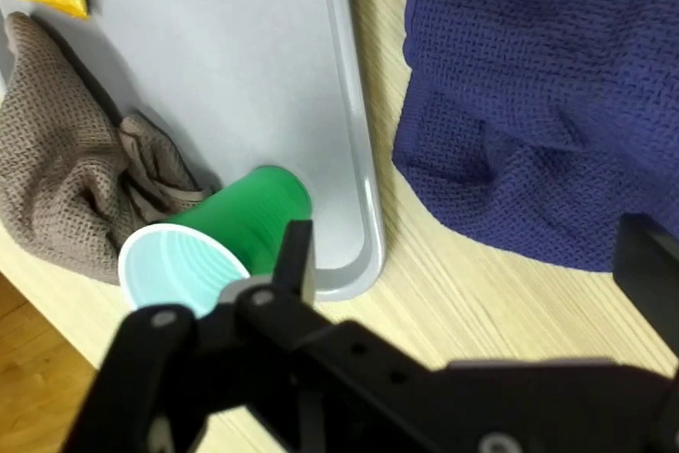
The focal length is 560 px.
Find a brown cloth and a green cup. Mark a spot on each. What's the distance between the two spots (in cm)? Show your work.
Brown cloth: pixel (94, 179), depth ≈ 38.4 cm
Green cup: pixel (192, 256), depth ≈ 37.8 cm
Difference across the image ≈ 8.6 cm
Depth difference = 38.4 − 37.8 = 0.6 cm
Total distance = √(difference across the image² + depth difference²) = √(8.6² + 0.6²) = 8.6 cm
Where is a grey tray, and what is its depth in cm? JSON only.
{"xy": [213, 44], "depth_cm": 38.3}
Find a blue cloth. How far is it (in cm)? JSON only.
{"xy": [585, 117], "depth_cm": 25.5}
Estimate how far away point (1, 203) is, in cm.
38.1
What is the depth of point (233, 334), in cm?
11.1
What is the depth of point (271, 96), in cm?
38.7
